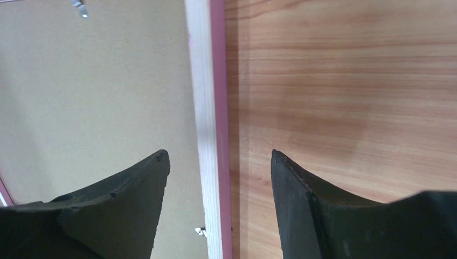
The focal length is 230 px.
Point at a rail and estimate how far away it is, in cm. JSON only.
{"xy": [202, 81], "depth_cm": 14.6}
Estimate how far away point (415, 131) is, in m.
0.122
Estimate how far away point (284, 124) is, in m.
0.153
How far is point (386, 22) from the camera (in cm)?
11.0
